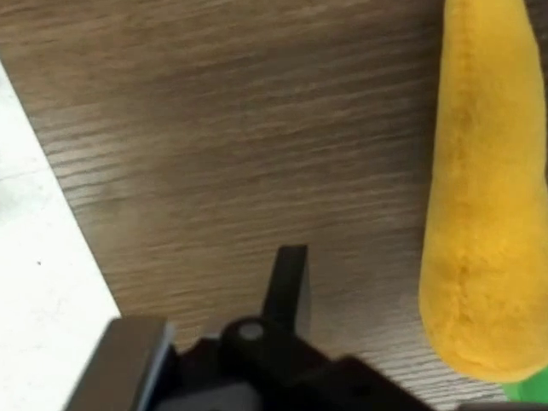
Camera distance of point (x=9, y=138)?
a. 104.1 cm b. 46.0 cm c. 69.2 cm
a

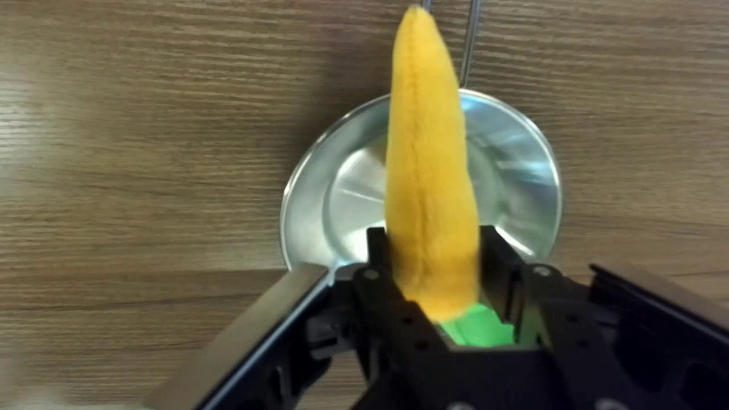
Camera distance of point (x=81, y=361)?
a. 26.3 cm b. 50.0 cm c. 7.3 cm d. 13.8 cm
a

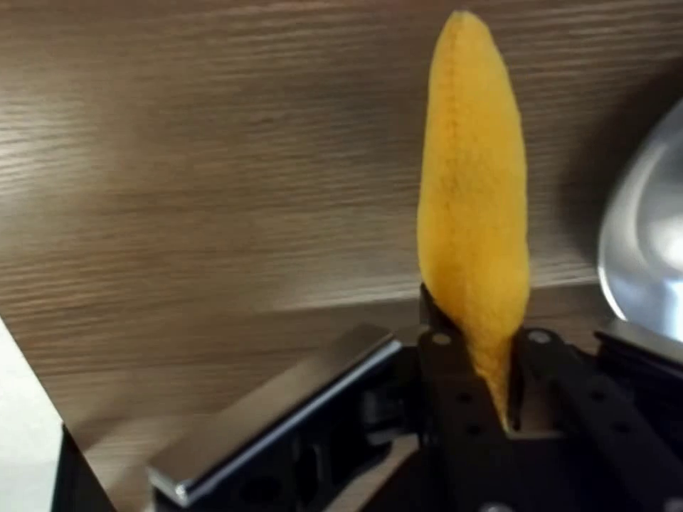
Camera distance of the carrot plush toy at pixel (x=475, y=171)?
a. 13.4 cm b. 6.7 cm c. 3.4 cm
a

